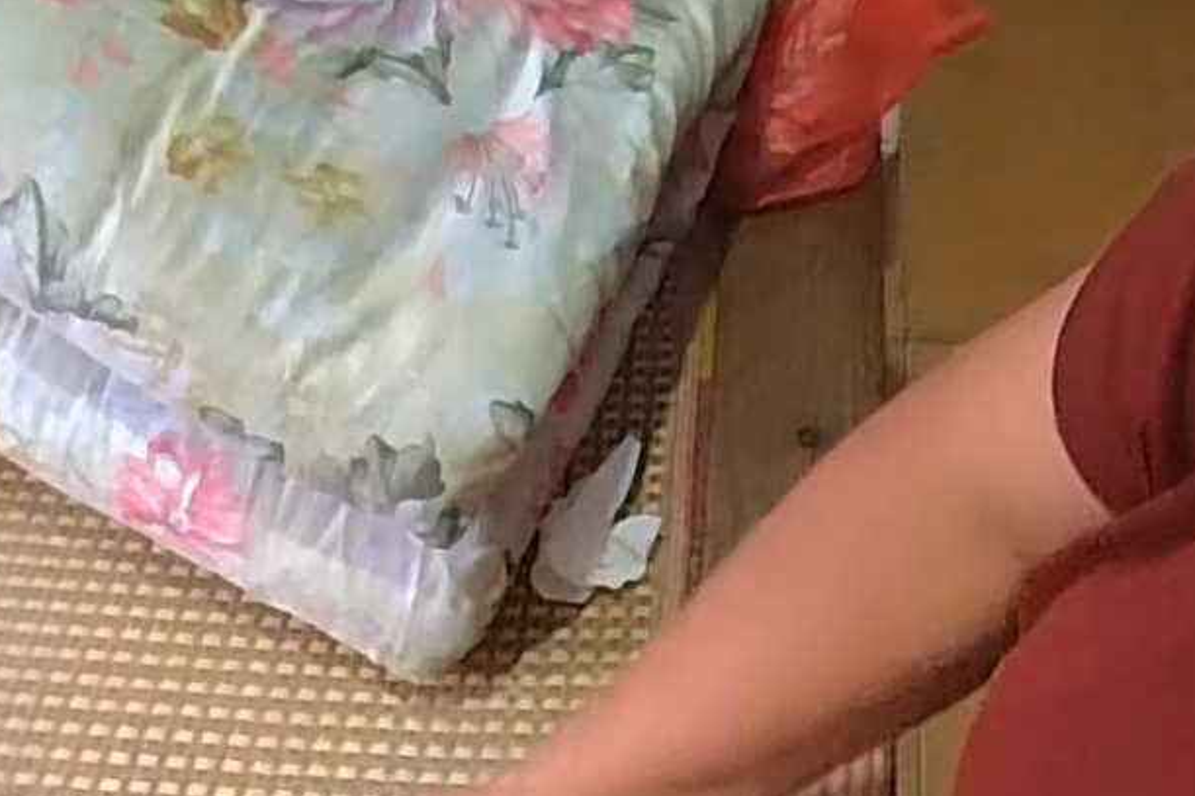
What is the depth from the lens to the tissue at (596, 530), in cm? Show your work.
Edges: (637, 436), (544, 599)
Physical size across the view: about 10.3 cm
Size in pixels = sqrt((637 - 544)^2 + (599 - 436)^2) = 188 px
Focal length: about 1240 px
Distance = focal length * physical size / size in pixels = 1240 * 10.3 / 188 = 67.9 cm
